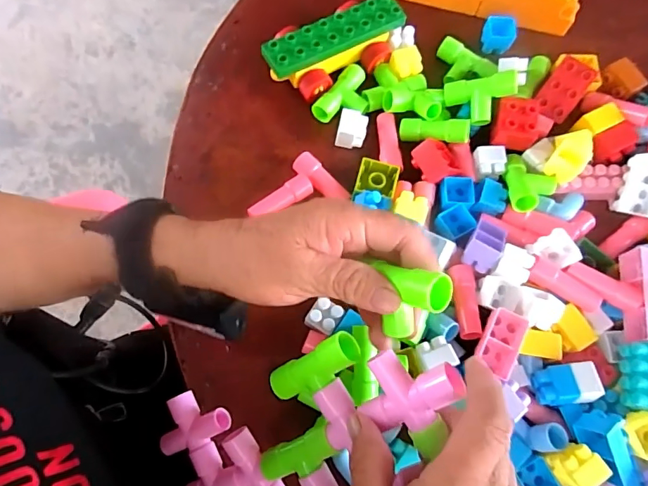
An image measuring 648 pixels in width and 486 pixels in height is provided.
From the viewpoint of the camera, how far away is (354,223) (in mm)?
226

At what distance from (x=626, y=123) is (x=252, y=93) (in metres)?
0.321

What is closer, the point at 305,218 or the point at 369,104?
the point at 305,218

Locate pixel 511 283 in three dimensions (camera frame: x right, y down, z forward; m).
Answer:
(0.139, 0.032, 0.340)

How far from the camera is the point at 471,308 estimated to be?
331 mm

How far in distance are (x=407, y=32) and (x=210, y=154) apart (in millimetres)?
210

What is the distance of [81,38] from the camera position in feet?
3.431

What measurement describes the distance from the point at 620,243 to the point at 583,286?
0.240 ft

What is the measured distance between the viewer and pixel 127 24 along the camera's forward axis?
1.079 m

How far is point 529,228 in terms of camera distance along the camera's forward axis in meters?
0.373

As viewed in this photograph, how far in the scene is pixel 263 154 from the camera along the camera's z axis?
0.404 metres

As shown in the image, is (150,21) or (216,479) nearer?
(216,479)

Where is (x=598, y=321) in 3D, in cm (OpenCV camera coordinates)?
(20.5, 6.0, 34.3)

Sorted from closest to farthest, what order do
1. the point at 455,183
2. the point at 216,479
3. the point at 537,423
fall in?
the point at 216,479
the point at 537,423
the point at 455,183

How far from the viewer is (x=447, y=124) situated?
392mm

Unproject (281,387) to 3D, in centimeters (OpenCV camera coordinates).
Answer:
(-2.5, 8.7, 26.1)

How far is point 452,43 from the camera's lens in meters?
0.436

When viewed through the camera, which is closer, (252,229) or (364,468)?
(364,468)

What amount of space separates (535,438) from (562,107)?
277 mm

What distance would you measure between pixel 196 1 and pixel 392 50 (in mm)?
896

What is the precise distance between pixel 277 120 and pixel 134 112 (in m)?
0.774

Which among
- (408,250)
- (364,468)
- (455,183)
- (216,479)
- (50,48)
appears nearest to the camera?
(364,468)

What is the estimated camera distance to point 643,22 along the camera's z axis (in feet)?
1.578
